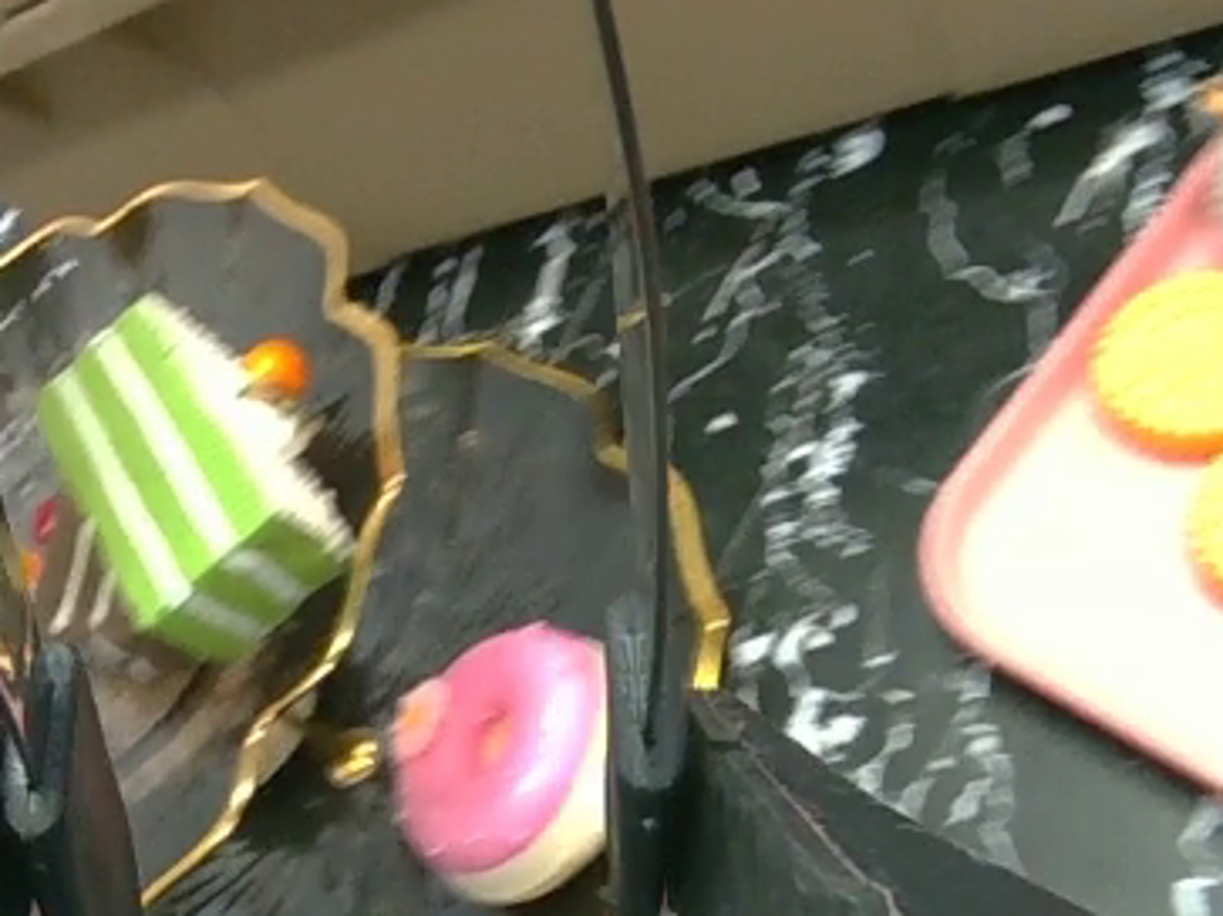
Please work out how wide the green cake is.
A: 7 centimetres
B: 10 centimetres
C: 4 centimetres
C
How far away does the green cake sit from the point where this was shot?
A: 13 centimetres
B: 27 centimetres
B
